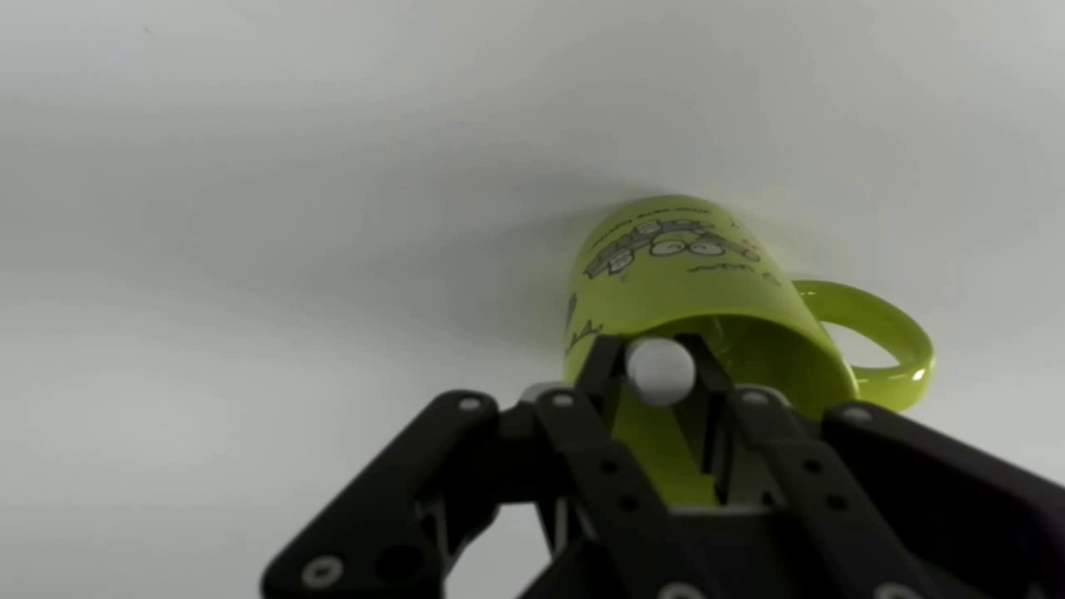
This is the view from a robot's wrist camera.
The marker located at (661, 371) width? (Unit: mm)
I'd put it at 16 mm.
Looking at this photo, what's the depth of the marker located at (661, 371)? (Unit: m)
I'd say 0.145 m.
